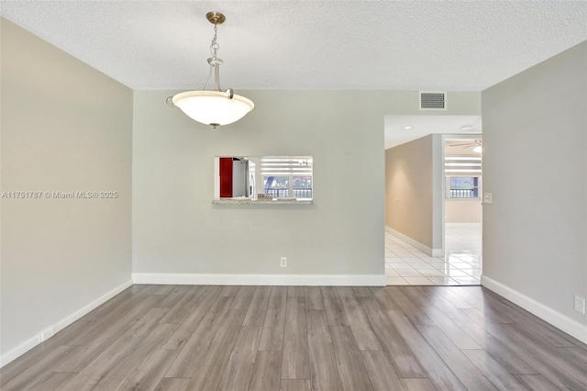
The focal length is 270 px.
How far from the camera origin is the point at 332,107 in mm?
3428

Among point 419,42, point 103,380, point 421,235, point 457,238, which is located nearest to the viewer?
point 103,380

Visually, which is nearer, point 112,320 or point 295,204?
point 112,320

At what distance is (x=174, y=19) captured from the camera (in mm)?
2008

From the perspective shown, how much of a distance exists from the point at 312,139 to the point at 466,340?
2558 mm

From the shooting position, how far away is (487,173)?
3.36 meters

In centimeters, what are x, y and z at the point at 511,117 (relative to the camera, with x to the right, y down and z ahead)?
(242, -87, 299)

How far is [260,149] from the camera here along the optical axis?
344 centimetres

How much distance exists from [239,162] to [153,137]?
1136mm

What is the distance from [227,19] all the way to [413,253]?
4848mm

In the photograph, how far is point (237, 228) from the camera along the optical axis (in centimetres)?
348

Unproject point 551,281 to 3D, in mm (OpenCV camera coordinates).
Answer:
(2423, 805, 2529)

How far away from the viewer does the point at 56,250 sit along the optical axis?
2385 millimetres

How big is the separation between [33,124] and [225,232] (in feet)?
6.78

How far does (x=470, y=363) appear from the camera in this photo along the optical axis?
194 cm

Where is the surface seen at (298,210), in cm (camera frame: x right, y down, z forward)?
(6, 19, 347)

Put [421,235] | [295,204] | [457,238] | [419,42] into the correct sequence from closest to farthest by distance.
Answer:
[419,42] → [295,204] → [421,235] → [457,238]

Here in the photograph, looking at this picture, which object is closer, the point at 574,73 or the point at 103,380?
the point at 103,380

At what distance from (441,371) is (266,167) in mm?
2681

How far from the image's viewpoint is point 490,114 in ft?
10.8

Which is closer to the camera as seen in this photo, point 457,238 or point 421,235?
point 421,235

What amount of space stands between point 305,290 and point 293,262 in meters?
0.38

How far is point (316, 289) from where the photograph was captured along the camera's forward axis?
3340 mm
